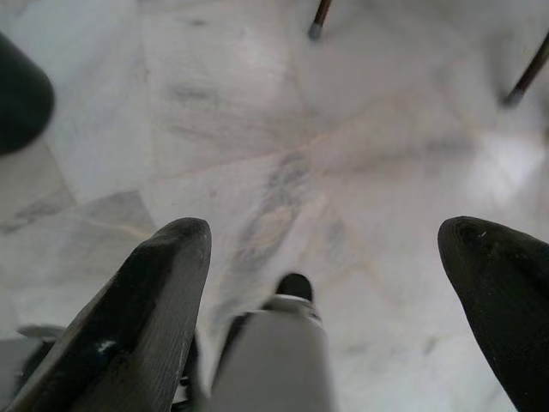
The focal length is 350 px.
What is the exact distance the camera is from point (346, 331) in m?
0.617

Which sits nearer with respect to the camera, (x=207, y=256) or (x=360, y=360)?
(x=207, y=256)

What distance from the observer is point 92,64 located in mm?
773

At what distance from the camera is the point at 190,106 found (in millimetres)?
707

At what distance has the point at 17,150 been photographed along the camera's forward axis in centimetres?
77.5

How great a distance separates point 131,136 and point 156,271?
715 millimetres

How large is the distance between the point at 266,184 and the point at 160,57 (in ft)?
1.176

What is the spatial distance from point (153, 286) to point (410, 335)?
0.646 metres

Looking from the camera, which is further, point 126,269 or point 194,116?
point 194,116

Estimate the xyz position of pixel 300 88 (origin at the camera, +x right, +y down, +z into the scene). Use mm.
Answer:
(53, -223, 698)

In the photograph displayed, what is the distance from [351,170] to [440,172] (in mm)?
170

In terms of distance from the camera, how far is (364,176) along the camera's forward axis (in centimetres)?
65.9

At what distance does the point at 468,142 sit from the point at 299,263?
1.316 feet

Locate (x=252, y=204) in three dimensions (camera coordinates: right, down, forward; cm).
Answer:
(-4.1, 0.9, 66.4)

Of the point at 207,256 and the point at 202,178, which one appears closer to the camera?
the point at 207,256

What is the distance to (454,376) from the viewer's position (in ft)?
1.955

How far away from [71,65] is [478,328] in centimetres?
93.1

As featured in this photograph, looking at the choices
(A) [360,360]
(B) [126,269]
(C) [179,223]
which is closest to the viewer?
(B) [126,269]

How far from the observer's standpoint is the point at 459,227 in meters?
0.090

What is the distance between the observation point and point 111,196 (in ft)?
2.286

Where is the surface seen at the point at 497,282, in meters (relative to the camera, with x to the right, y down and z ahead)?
(0.048, 0.018, 0.074)

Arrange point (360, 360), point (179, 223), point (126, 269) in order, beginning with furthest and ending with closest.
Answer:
point (360, 360) > point (179, 223) > point (126, 269)

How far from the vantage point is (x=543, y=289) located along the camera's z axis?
0.064 meters
